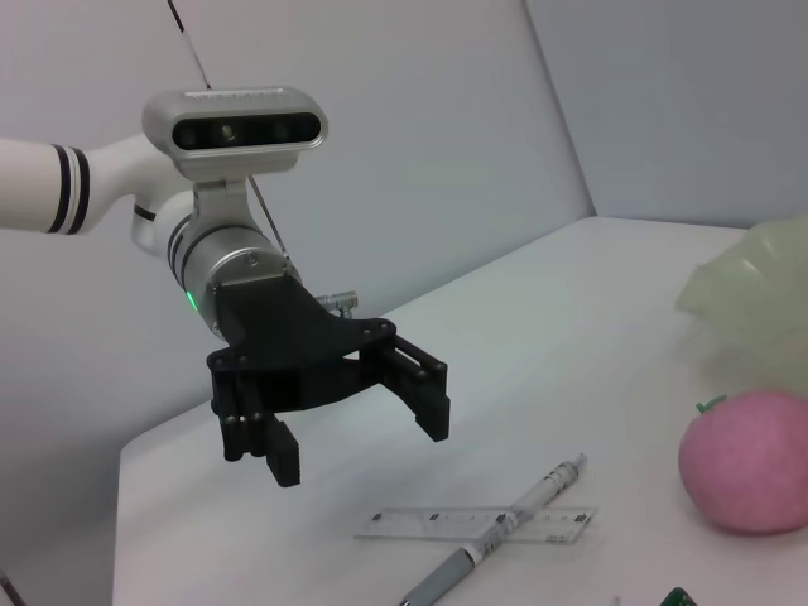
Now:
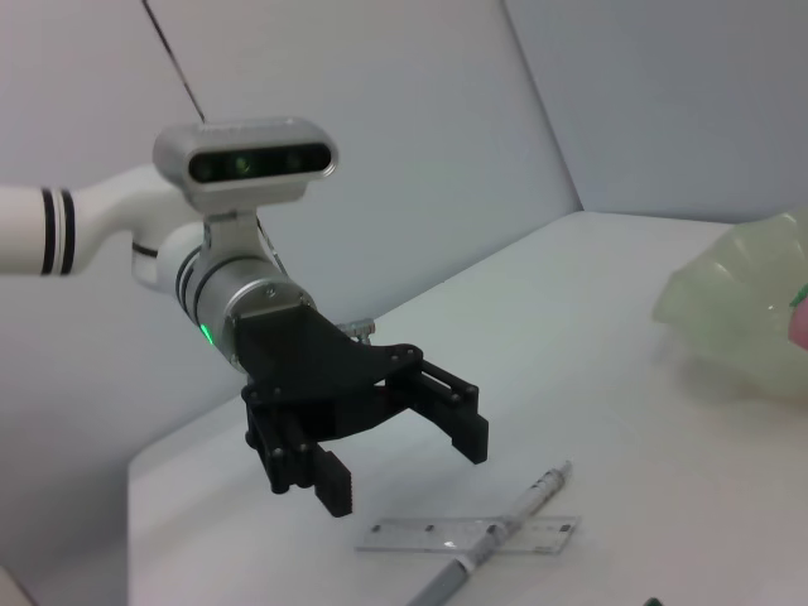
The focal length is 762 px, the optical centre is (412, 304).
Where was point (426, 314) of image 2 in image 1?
[432, 312]
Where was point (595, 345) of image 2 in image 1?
[611, 342]
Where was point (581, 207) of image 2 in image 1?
[594, 212]
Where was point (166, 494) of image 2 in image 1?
[155, 480]
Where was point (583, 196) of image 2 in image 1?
[597, 201]
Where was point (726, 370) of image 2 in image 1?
[752, 367]
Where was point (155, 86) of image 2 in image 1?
[169, 63]
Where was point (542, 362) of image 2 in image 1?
[554, 358]
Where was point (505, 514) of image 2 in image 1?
[516, 504]
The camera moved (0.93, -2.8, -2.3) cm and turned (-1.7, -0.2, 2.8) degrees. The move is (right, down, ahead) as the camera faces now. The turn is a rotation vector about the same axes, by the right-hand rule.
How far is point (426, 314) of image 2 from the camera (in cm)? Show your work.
Same point in image 1: (432, 312)
Lens distortion: small
Corrected for the turn = (432, 312) rotated by (1.7, 0.2, -2.8) degrees = (434, 288)
Parallax in y = 288 − 314 = -26 px
Pixels from centre = 288 − 304 = -16 px
Depth = (focal length × move down − pixels from centre × move ahead) / parallax = (762 × (-2.8) − (-16) × (-2.3)) / (-26) = (-2133.6 − 36.8) / (-26) = -2170.4 / (-26) = 83.5 cm
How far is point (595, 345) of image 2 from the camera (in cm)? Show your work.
Same point in image 1: (611, 342)
Lens distortion: small
Corrected for the turn = (611, 342) rotated by (1.7, 0.2, -2.8) degrees = (615, 310)
Parallax in y = 310 − 345 = -35 px
Pixels from centre = 310 − 304 = 6 px
Depth = (focal length × move down − pixels from centre × move ahead) / parallax = (762 × (-2.8) − 6 × (-2.3)) / (-35) = (-2133.6 − (-13.8)) / (-35) = -2119.8 / (-35) = 60.6 cm
